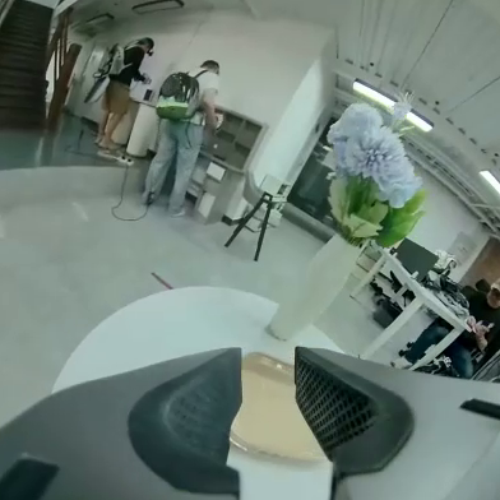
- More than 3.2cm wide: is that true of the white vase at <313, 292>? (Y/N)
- Y.
